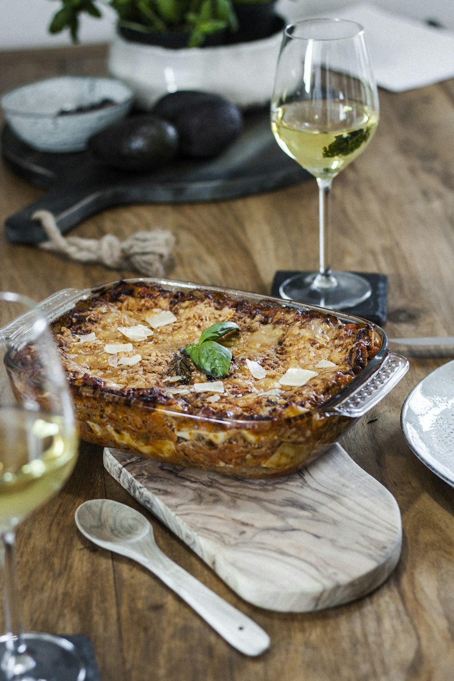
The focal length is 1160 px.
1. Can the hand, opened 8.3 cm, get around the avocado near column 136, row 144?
Yes
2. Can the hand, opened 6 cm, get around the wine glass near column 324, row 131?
No
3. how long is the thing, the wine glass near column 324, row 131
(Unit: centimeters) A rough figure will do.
22 cm
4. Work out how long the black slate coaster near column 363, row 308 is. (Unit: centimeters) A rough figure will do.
9 cm
